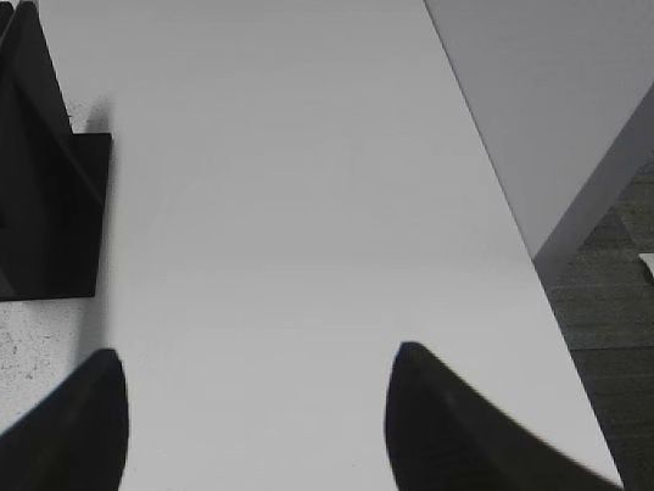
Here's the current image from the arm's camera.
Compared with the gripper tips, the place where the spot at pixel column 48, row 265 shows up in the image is higher.
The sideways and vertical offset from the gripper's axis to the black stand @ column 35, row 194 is 135 mm left and 38 mm down.
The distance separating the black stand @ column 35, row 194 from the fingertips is 298 mm.
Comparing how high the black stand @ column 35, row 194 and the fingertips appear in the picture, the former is higher.
